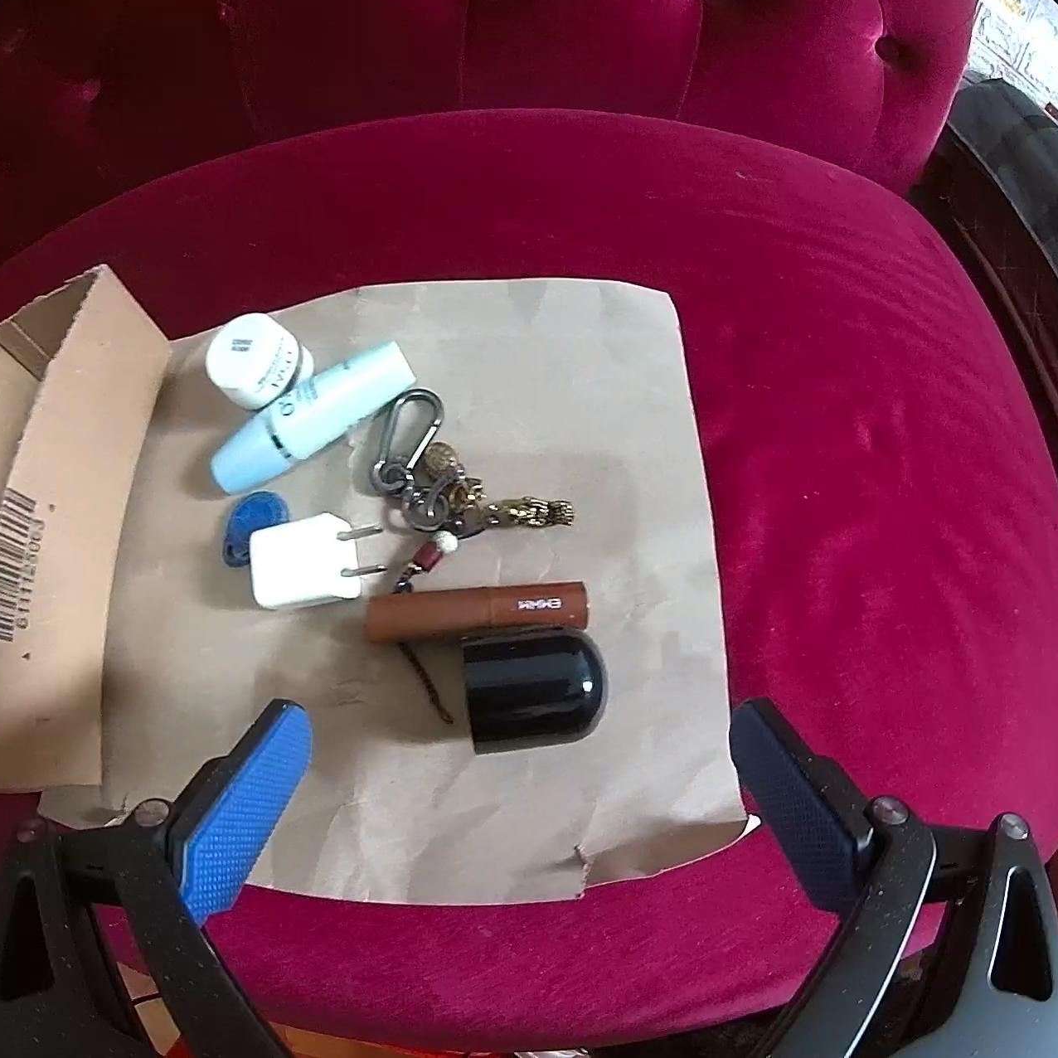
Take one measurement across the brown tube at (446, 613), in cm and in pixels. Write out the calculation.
Actual size ≈ 7.2 cm
Edge pixels: (365, 619), (588, 603)
Size in pixels = √((588 - 365)² + (619 - 603)²) = 224 px
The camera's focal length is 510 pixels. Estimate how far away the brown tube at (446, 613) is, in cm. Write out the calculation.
Depth = focal length · actual size / size in pixels = 510 · 7.2 / 224 = 16.4 cm
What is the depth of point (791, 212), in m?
0.248
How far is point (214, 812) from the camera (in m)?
0.067
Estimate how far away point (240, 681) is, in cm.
16.1
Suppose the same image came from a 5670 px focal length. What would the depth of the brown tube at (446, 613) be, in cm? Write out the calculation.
Depth = focal length · actual size / size in pixels = 5670 · 7.2 / 224 = 182.2 cm
